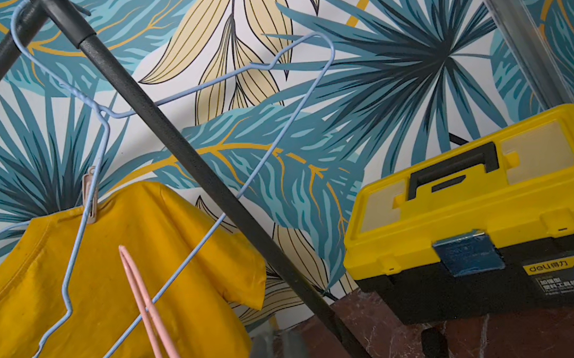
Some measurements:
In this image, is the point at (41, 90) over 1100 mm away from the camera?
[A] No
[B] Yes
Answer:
[A] No
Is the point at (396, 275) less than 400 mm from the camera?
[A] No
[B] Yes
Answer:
[A] No
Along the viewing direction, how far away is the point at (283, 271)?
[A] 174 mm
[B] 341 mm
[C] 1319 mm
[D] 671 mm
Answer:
[B] 341 mm
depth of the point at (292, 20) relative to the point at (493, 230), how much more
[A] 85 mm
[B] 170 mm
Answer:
[B] 170 mm
